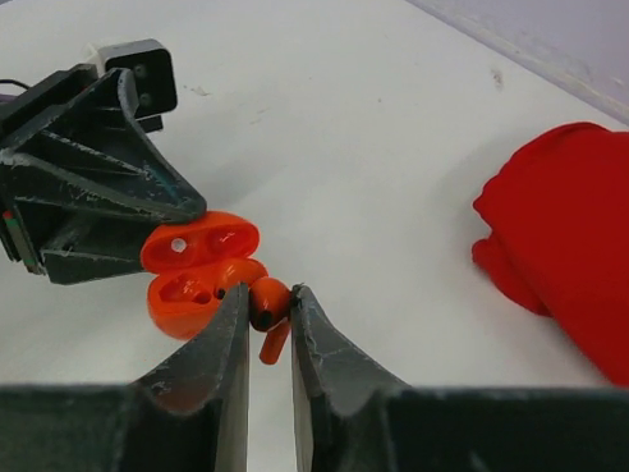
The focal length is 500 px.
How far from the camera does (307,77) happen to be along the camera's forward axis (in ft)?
1.63

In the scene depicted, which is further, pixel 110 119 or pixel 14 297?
pixel 14 297

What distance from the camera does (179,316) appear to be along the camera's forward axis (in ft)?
0.60

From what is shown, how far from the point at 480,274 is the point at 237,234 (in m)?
0.25

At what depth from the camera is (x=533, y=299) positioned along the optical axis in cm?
35.9

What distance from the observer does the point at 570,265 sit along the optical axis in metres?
0.33

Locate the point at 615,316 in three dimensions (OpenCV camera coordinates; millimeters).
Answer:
(185, 50, 319)

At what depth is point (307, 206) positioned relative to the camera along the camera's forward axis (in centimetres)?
40.9

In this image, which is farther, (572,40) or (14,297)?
(572,40)

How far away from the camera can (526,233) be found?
34.0 cm

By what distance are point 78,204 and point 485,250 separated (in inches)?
10.88

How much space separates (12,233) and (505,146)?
1.320ft

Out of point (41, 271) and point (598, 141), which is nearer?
point (41, 271)

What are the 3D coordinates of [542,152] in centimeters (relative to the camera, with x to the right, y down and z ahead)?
(16.9, -6.2, 38.2)

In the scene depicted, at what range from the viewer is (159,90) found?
30.5 cm

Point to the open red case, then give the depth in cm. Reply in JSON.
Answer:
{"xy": [192, 273], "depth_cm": 18.9}

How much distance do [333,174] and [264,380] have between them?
0.19m

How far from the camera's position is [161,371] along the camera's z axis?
0.08m
